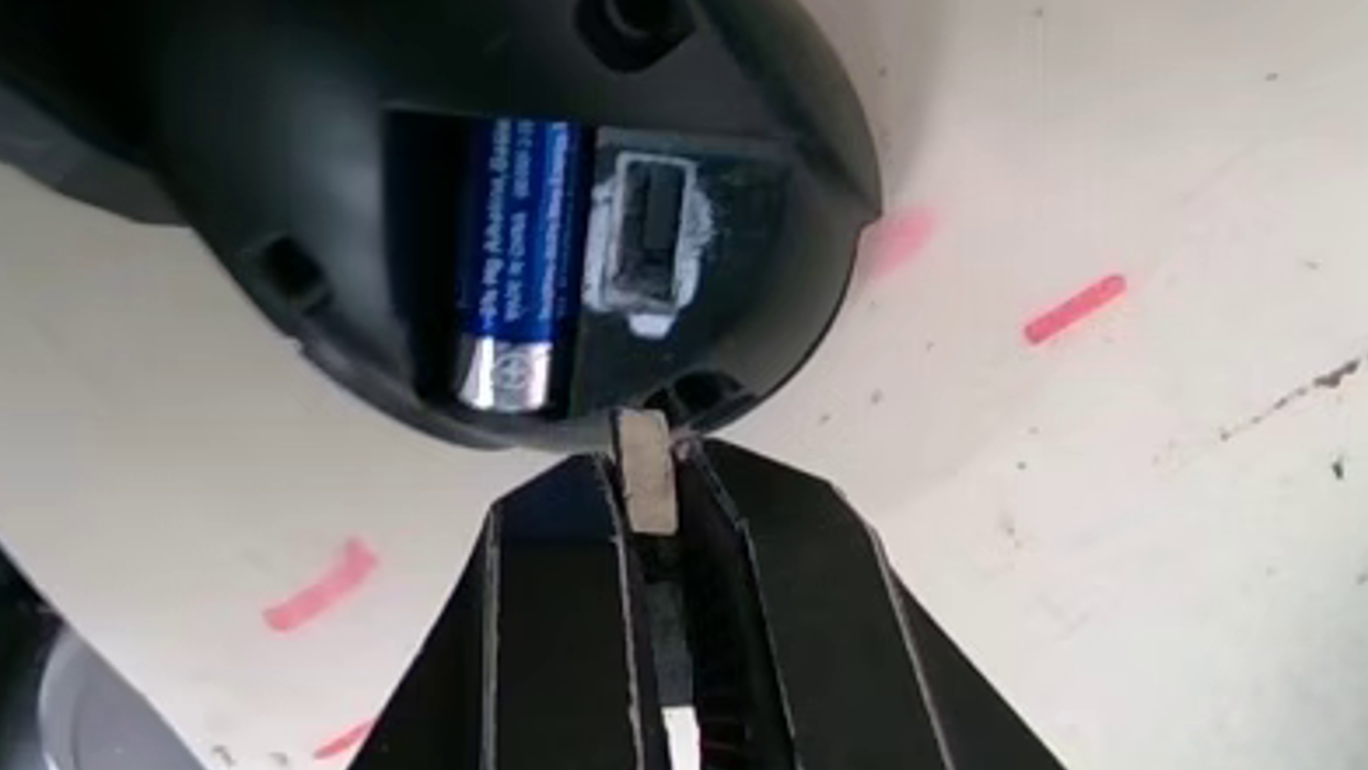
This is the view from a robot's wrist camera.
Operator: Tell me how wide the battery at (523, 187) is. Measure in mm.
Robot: 11 mm
